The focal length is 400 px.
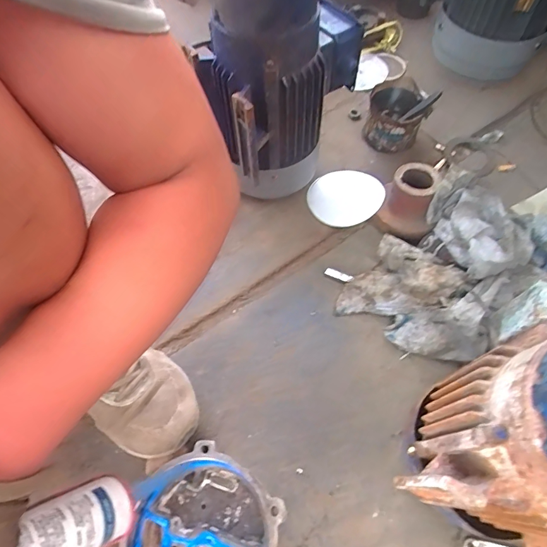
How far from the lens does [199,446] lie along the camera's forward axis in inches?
17.93

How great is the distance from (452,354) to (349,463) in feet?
0.691

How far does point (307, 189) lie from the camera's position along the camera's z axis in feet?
2.366

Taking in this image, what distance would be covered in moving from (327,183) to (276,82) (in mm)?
241

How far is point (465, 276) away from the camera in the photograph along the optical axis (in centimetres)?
55.8

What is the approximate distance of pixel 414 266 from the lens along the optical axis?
594mm

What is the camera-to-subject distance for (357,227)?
0.676 metres

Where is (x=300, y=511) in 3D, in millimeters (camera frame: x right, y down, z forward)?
(33, 294, 496)

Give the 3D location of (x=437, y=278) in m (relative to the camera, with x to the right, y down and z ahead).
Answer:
(0.233, 0.007, 0.571)

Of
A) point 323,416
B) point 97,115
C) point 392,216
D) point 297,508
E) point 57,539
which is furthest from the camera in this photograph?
point 392,216

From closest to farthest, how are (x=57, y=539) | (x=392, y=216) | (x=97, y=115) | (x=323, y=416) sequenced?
(x=97, y=115) → (x=57, y=539) → (x=323, y=416) → (x=392, y=216)

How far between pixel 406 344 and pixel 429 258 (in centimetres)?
13.0

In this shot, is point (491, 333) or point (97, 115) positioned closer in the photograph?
point (97, 115)

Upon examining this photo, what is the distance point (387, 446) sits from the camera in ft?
1.734

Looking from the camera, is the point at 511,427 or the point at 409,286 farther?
the point at 409,286

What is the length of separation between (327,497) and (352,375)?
6.29 inches

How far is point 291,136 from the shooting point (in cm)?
58.7

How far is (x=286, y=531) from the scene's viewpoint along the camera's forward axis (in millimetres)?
486

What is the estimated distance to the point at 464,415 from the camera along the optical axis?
0.354 m

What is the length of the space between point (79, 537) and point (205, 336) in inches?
13.04

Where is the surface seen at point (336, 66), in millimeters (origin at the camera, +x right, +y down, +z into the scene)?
(90, -297, 574)

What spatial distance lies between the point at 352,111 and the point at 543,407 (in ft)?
2.169
